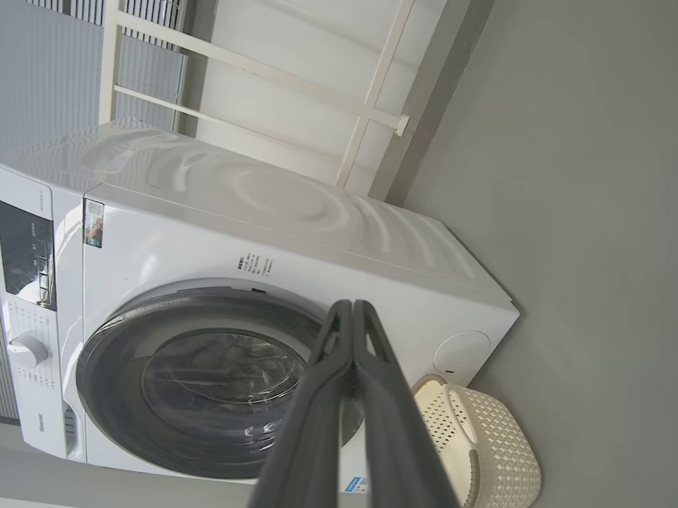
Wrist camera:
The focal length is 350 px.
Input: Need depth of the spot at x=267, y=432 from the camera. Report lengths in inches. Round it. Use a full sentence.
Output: The camera sees the spot at x=267, y=432 at a depth of 26 inches.
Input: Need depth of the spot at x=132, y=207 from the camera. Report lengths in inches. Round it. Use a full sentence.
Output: The camera sees the spot at x=132, y=207 at a depth of 17 inches.
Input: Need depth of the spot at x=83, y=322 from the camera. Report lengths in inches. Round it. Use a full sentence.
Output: The camera sees the spot at x=83, y=322 at a depth of 20 inches.
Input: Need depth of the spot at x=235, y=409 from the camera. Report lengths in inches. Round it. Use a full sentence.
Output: The camera sees the spot at x=235, y=409 at a depth of 26 inches.
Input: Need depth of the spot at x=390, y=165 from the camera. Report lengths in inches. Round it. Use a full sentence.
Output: The camera sees the spot at x=390, y=165 at a depth of 47 inches.
